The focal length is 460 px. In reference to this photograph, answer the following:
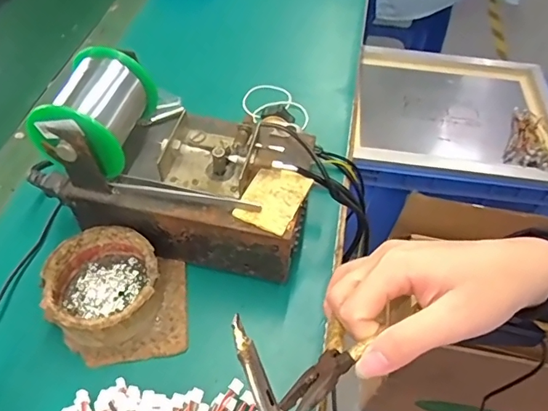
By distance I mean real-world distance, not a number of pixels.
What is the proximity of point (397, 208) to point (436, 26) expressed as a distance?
742mm

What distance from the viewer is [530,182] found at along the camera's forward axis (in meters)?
1.00

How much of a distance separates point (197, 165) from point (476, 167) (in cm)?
80.0

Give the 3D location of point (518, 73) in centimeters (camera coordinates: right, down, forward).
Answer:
(63.5, -34.3, 123.0)

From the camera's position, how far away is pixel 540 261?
265mm

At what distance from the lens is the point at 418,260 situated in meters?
0.26

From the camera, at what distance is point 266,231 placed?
0.33 meters

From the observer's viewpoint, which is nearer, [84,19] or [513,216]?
[84,19]

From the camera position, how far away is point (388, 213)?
1.08 meters

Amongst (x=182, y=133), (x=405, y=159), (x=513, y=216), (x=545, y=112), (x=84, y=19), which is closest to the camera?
(x=182, y=133)

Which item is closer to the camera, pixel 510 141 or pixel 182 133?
pixel 182 133

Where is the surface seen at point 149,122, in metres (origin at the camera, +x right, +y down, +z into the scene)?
(-0.106, -0.071, 0.396)

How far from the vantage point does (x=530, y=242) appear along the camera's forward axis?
27.7cm

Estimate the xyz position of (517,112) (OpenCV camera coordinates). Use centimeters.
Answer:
(59.5, -22.8, 115.4)

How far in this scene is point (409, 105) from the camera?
115.1 centimetres

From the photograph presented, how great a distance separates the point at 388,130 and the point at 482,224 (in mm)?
305

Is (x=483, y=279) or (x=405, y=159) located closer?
(x=483, y=279)

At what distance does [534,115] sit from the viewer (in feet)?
3.75

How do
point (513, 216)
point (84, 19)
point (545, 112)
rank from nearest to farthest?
point (84, 19)
point (513, 216)
point (545, 112)

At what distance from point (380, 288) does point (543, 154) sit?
3.130 feet

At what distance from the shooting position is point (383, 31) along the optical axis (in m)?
1.65

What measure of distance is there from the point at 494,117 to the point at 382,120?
285 millimetres

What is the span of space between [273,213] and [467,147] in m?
0.88
